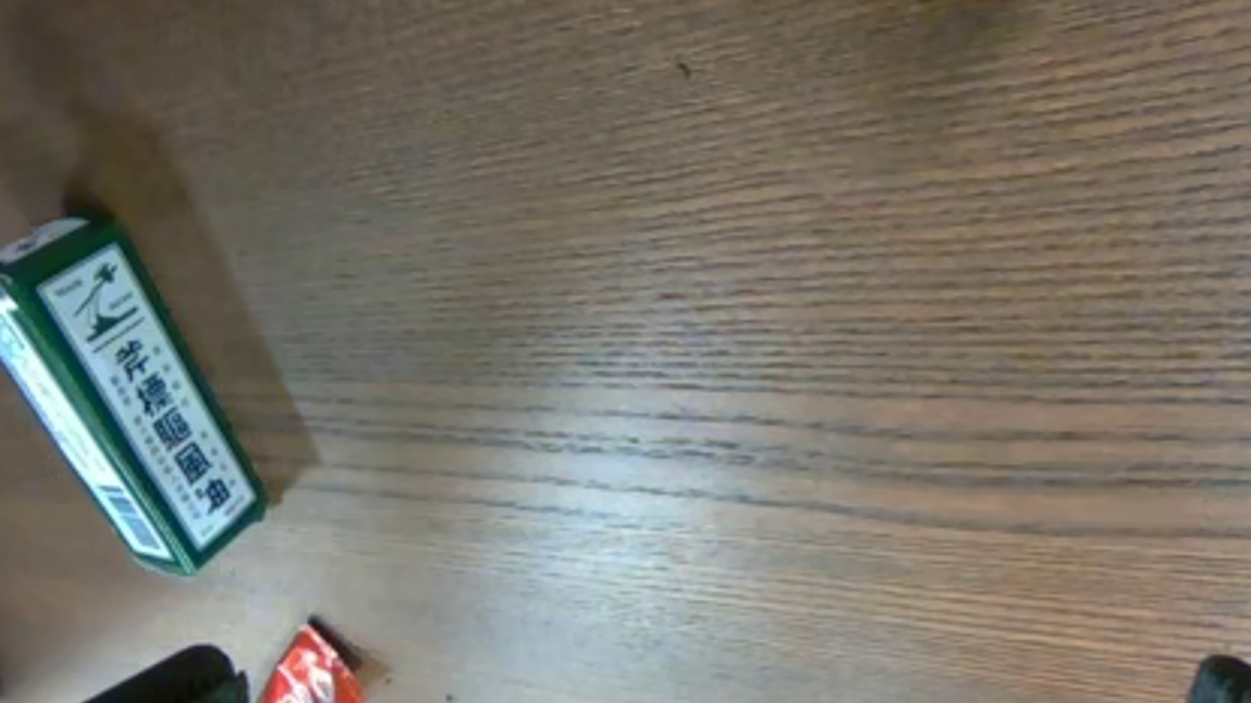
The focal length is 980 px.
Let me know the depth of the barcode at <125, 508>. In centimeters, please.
27 centimeters.
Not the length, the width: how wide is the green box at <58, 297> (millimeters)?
39 millimeters.
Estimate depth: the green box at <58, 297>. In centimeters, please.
24 centimeters.
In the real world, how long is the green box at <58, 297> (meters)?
0.10 meters.
